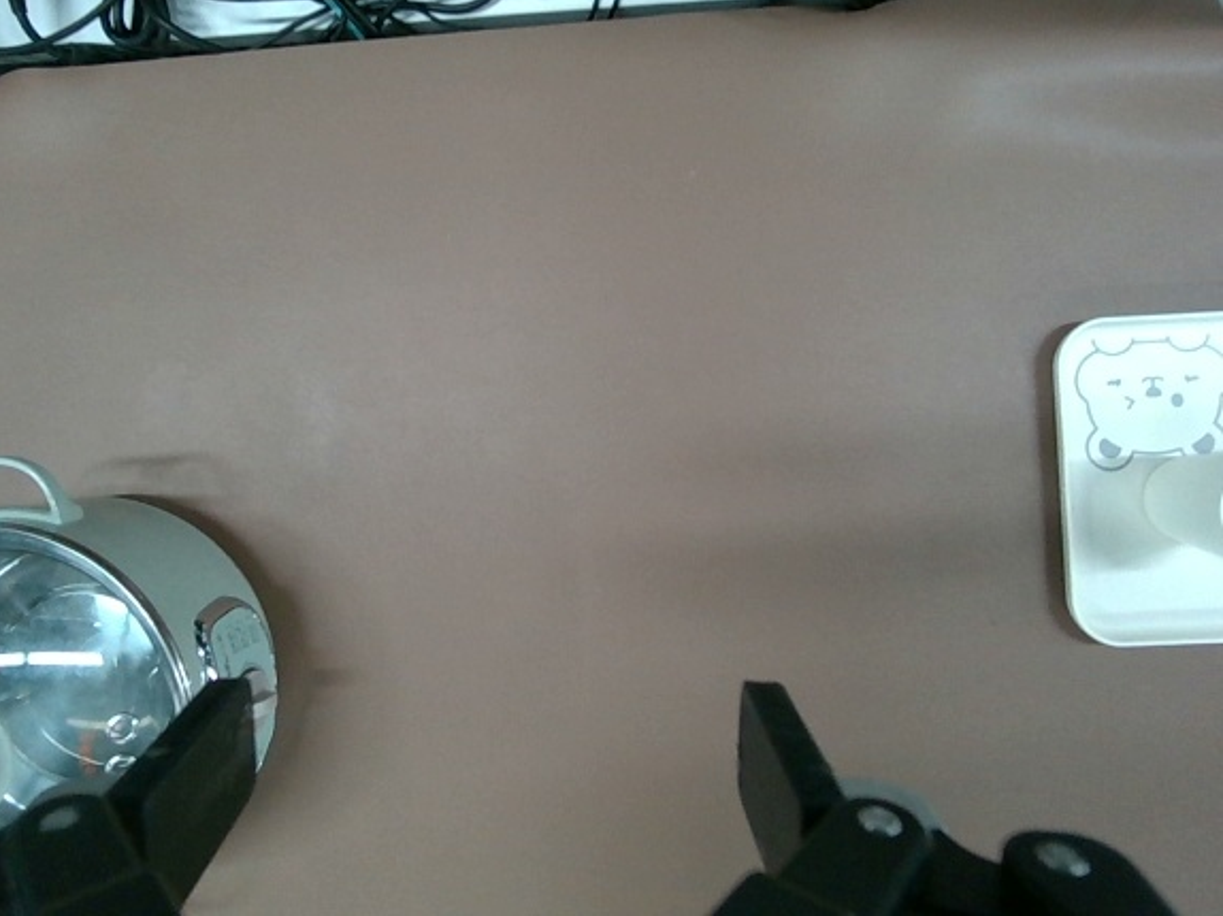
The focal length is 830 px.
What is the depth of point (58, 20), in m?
0.616
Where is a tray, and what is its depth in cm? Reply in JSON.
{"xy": [1104, 606], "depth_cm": 55.7}
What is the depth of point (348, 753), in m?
0.586
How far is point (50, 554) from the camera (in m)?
0.466
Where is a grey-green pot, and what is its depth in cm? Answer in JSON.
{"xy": [60, 638], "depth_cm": 51.7}
